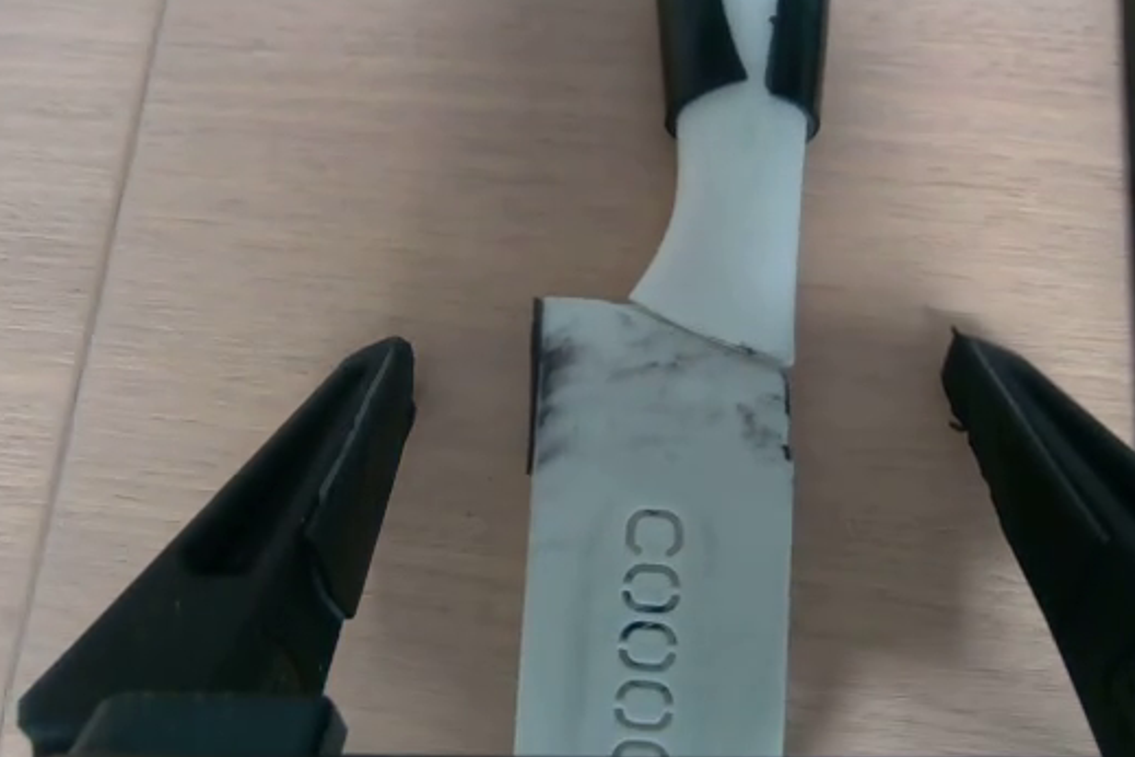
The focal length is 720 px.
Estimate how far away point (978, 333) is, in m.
0.134
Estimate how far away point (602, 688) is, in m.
0.104
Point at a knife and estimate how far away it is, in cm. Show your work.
Location: (668, 499)
Edge pixels: (532, 362), (790, 377)
Span in pixels = √((790 - 532)² + (377 - 362)²) = 258 px
True span ≈ 4.2 cm
Depth = focal length · true span / span in pixels = 720 · 4.2 / 258 = 11.7 cm
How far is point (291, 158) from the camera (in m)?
0.146
